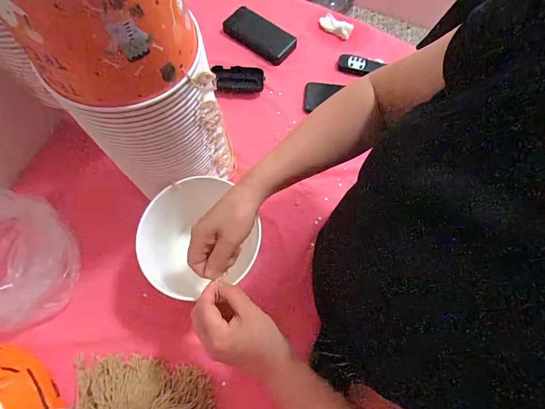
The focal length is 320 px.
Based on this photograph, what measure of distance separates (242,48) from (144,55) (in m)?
0.465

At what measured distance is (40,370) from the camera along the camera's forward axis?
1.497 feet

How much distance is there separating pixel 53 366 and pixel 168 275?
22.5 centimetres

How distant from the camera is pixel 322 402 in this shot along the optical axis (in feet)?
1.243

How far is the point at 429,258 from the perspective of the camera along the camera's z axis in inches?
17.27

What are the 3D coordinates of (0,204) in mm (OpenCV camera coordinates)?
(-446, 0, 527)

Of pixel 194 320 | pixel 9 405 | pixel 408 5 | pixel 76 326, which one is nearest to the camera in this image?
pixel 194 320

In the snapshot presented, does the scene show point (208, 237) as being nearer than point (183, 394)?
Yes

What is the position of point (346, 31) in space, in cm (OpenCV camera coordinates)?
(16.2, -38.0, 70.6)

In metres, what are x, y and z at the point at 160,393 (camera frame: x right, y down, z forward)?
(-0.157, 0.263, 0.449)

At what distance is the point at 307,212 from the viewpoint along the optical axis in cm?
57.7

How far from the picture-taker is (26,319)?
0.479 metres

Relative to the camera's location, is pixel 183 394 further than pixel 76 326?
No

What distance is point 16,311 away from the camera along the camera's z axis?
46.1 cm

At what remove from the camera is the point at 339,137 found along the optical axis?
1.264 feet

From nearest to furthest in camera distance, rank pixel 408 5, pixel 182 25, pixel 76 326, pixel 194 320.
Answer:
pixel 182 25 → pixel 194 320 → pixel 76 326 → pixel 408 5

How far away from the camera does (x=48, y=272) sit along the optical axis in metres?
0.482

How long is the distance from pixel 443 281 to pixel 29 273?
1.909 feet

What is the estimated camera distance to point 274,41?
0.682 meters

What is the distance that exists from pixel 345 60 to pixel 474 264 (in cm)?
47.9

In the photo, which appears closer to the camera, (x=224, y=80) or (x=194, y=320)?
(x=194, y=320)

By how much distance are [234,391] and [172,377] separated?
9.5cm

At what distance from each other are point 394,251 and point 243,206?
0.788 feet
